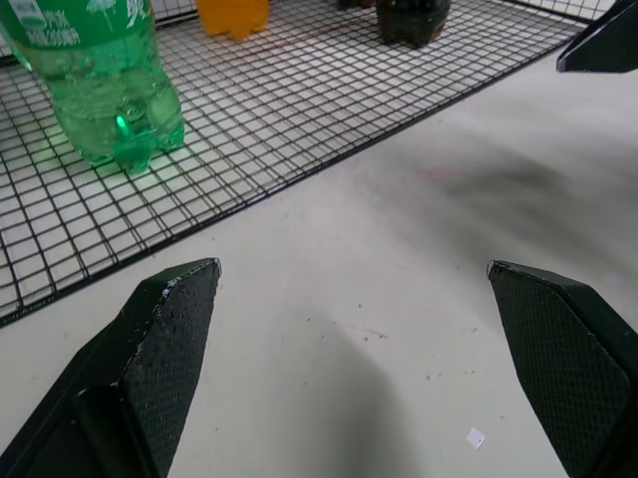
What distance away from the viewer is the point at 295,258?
175 millimetres

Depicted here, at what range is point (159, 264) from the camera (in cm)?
17.4

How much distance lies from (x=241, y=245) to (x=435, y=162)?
0.389ft

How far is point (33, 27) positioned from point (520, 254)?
226mm

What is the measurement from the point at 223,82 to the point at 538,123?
22.4 cm

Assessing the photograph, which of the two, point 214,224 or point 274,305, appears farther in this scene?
point 214,224

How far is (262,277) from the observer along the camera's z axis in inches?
6.63

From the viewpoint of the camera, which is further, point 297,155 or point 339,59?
point 339,59

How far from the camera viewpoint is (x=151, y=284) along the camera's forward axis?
0.078 m

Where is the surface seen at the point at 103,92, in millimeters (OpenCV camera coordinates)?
(-102, -70, 184)

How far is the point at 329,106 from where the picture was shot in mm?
271

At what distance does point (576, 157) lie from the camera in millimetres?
223

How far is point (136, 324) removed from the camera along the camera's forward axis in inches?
2.64

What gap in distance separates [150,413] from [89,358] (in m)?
0.013

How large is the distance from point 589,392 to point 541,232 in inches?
5.36

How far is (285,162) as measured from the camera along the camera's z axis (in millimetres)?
227

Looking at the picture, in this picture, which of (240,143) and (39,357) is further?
(240,143)

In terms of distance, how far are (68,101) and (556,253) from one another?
0.239 meters

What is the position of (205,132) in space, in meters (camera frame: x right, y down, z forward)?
(-0.072, -0.069, 0.252)

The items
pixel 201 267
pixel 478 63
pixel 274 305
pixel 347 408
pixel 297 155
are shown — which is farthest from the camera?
pixel 478 63

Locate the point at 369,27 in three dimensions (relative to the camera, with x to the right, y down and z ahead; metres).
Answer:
(0.047, -0.201, 0.367)

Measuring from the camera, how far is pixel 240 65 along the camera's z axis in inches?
12.48

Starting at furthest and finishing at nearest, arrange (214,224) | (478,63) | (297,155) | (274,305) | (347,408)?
(478,63), (297,155), (214,224), (274,305), (347,408)
